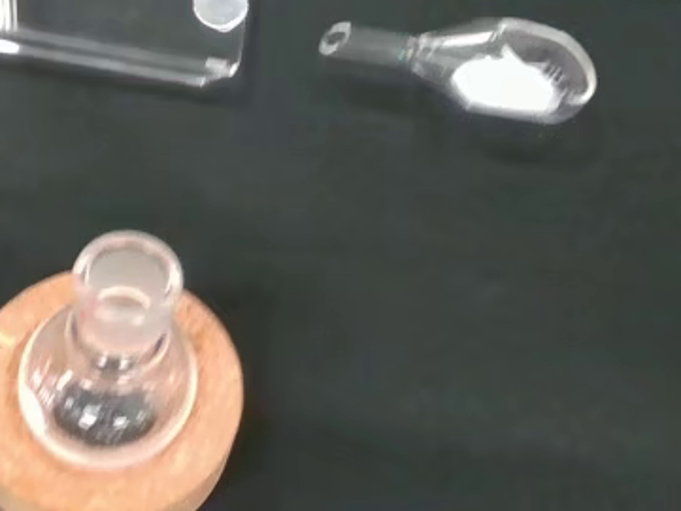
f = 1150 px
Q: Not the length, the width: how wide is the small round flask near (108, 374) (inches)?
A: 1.8 in
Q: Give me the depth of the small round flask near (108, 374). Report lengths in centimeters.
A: 30.6 cm
